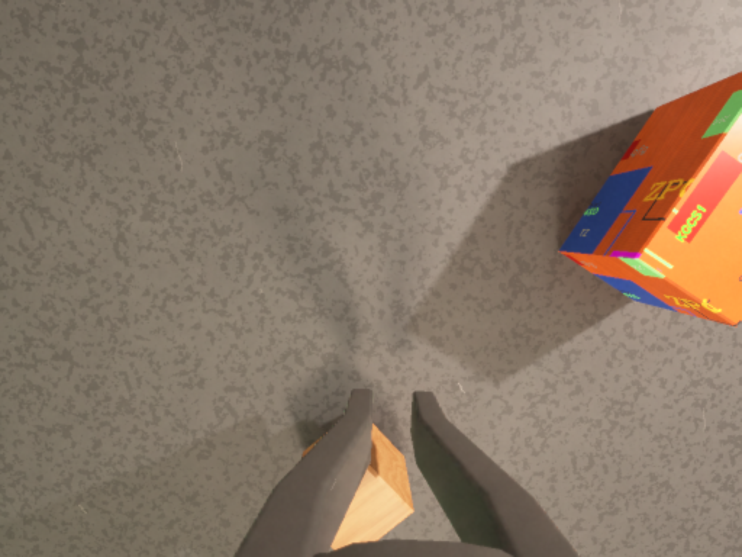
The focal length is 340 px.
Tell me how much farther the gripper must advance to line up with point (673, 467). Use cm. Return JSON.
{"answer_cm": 4}

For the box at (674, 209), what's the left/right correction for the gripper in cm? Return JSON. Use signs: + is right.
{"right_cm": 10}

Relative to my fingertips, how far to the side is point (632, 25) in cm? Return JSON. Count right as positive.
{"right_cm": 11}

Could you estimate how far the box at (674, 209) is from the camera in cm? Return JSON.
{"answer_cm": 12}

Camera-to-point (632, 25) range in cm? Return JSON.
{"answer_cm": 16}

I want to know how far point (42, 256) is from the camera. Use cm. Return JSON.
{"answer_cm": 17}

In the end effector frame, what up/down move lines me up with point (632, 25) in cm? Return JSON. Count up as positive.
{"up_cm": 18}

